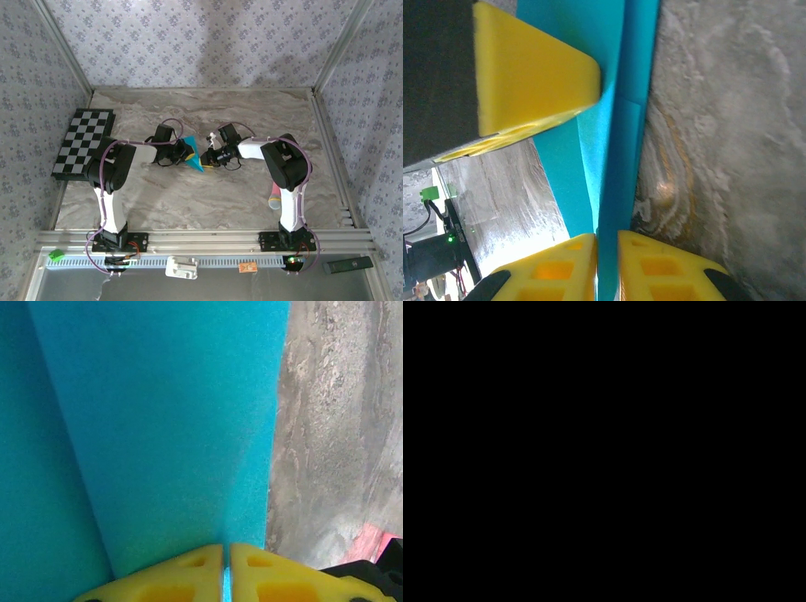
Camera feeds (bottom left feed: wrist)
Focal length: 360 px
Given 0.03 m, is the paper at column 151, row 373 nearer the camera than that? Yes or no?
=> no
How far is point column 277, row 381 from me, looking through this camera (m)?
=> 0.100
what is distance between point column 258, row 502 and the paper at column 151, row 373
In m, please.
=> 0.056
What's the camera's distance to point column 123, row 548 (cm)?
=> 7.0
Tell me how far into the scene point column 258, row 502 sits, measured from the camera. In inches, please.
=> 4.1
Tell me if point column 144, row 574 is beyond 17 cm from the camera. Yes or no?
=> no
